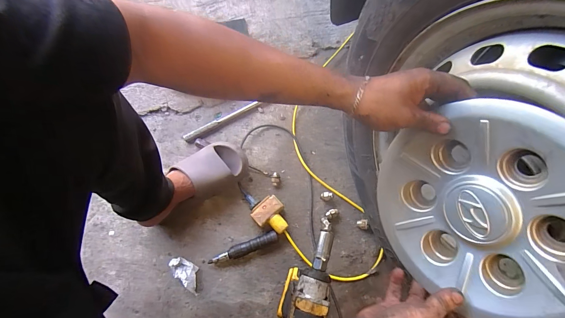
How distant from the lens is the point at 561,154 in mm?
261

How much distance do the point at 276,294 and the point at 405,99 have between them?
1.812 feet

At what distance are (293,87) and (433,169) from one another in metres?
0.209

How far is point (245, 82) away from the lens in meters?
0.335

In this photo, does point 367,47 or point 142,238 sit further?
point 142,238

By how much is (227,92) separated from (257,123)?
0.478 m

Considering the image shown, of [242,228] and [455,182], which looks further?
[242,228]

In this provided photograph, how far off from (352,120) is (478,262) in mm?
343

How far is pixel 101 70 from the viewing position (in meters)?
0.262

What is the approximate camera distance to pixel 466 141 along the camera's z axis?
335mm

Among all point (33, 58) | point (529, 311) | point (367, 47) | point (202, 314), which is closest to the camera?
point (33, 58)

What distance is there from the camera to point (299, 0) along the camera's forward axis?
2.997 ft

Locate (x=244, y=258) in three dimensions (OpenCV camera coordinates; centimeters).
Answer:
(-9.3, 24.4, 71.1)

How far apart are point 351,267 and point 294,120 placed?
413 millimetres

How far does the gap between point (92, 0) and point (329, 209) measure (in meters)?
0.628

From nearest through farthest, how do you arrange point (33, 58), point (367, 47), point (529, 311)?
point (33, 58)
point (529, 311)
point (367, 47)

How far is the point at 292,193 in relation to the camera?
76.7cm

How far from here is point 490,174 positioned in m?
0.322

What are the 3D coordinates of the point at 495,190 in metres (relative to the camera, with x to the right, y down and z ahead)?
(0.233, 0.034, 0.317)

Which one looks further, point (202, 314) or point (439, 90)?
point (202, 314)

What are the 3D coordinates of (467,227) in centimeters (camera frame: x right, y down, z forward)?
(21.8, 8.1, 34.2)

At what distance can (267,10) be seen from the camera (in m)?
0.881

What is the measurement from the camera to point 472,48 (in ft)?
1.204
